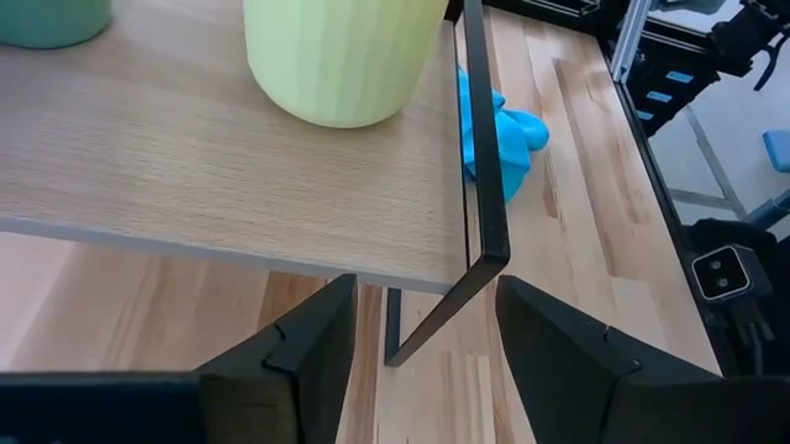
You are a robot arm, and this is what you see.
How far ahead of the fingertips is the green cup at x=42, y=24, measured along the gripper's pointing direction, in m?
0.094 meters
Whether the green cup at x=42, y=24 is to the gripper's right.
No
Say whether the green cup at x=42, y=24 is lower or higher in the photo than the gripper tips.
Higher
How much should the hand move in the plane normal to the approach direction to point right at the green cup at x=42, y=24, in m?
Left: 0.164 meters; up: 0.079 meters
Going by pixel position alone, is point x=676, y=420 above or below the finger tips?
Below
